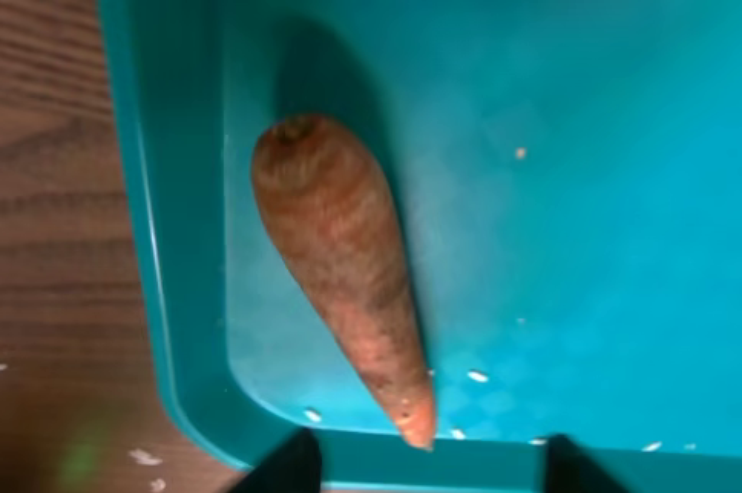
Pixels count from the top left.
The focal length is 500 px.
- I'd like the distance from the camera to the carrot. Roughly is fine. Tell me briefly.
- The carrot sits about 0.09 m away.
